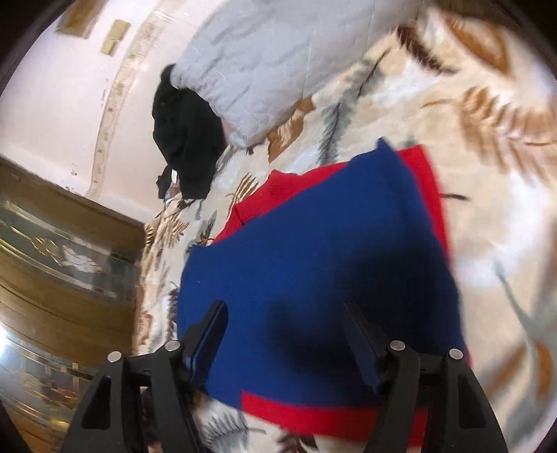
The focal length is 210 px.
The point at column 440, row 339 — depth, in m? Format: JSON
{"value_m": 0.092}
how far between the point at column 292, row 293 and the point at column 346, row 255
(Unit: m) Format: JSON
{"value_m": 0.059}
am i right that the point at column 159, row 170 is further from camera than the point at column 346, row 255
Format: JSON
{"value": true}
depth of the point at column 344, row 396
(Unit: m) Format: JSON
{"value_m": 0.120}
